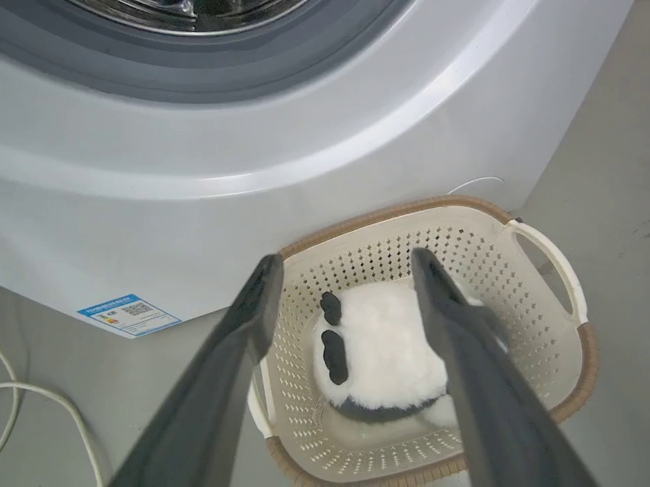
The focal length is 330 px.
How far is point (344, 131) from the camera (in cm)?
29.7
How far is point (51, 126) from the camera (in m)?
0.221
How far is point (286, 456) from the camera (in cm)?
26.3
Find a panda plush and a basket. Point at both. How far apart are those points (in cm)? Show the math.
Panda plush: pixel (380, 374), depth: about 31.5 cm
Basket: pixel (332, 450), depth: about 32.7 cm
Gap in the image plane: about 9.5 cm
Depth gap = 32.7 - 31.5 = 1.2 cm
Straight-line distance = sqrt(gap in the image plane^2 + depth gap^2) = sqrt(9.5^2 + 1.2^2) = 9.6 cm
